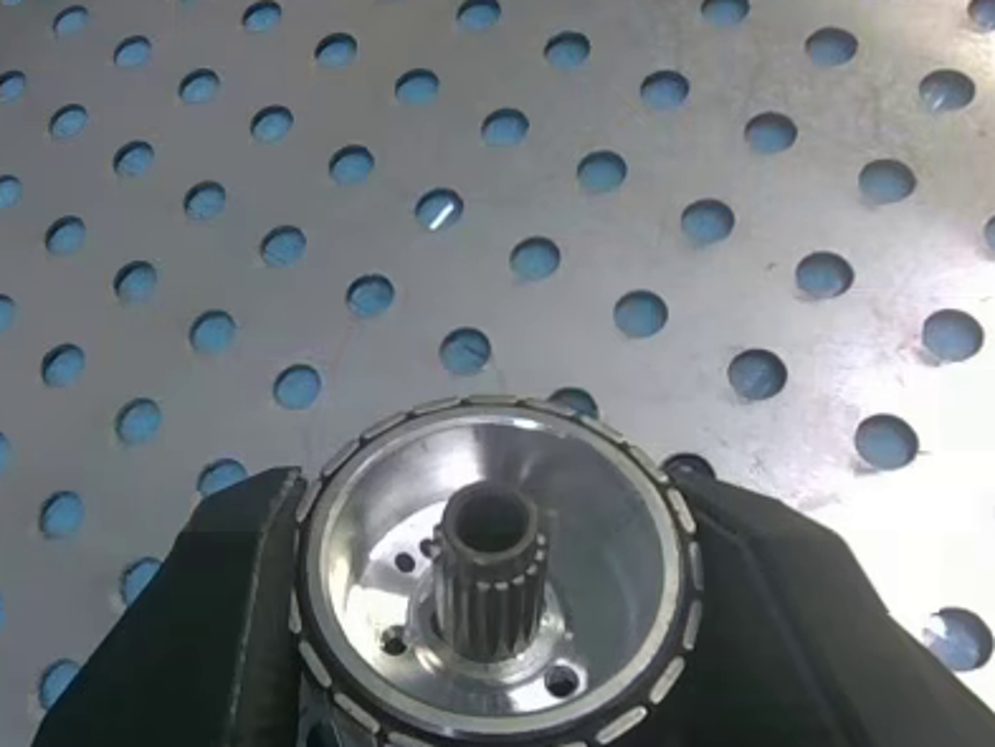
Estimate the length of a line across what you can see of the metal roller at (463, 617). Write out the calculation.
True span ≈ 3.6 cm
Endpoints: (302, 617), (694, 617)
Apparent span = 694 - 302 = 392 px
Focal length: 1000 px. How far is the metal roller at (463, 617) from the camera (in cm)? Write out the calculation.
Distance from the camera = focal length * true span / apparent span = 1000 * 3.6 / 392 = 9.2 cm
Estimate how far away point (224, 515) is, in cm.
9.4
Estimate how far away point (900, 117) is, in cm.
12.7
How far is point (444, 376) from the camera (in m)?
0.125
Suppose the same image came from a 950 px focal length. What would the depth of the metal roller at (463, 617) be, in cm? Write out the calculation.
Distance from the camera = focal length * true span / apparent span = 950 * 3.6 / 392 = 8.7 cm
